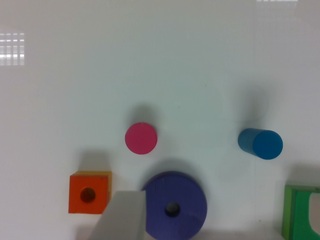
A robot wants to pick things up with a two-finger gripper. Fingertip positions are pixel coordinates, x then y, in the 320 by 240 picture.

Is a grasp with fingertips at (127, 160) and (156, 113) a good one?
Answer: Yes

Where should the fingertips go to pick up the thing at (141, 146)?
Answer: [[122, 121], [161, 153]]

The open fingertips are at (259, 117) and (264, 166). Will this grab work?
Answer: Yes

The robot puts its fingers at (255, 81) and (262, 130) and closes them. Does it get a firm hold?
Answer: No

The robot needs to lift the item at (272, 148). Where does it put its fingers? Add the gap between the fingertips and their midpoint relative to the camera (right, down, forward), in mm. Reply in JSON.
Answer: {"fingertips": [[250, 165], [264, 119]], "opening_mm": 51, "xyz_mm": [103, 24, 327]}

